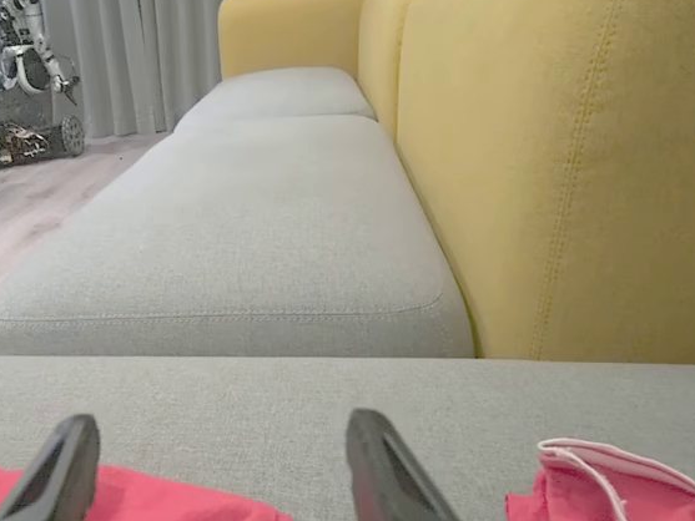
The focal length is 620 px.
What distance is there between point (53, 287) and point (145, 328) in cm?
13.5

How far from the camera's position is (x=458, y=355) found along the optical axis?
660mm

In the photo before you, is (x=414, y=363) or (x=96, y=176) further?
(x=96, y=176)

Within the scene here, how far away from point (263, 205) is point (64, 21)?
3316 mm

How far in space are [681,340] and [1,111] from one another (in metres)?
3.369

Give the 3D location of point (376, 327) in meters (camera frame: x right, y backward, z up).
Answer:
(0.028, -0.632, -0.067)

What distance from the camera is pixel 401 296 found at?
661 mm

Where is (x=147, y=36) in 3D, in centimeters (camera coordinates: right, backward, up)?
(-112.8, -360.6, 126.2)

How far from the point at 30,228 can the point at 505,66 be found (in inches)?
74.24

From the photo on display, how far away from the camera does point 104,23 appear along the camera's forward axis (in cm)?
356.4

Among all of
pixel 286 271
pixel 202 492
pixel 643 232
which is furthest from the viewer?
pixel 286 271

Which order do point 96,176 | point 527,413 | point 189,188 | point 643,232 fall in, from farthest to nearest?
1. point 96,176
2. point 189,188
3. point 643,232
4. point 527,413

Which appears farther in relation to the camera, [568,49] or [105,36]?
[105,36]

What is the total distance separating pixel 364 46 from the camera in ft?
8.049

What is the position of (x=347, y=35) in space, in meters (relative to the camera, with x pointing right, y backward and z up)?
(-0.020, -2.765, 0.898)

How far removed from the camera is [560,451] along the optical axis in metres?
0.282

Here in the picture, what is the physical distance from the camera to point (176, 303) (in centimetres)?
63.3

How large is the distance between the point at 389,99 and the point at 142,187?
2.759 feet

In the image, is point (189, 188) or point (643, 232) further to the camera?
point (189, 188)

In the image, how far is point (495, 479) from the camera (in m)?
0.323

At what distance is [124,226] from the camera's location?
80.2 cm

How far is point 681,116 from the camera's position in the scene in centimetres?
52.1

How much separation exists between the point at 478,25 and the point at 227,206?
1.174ft
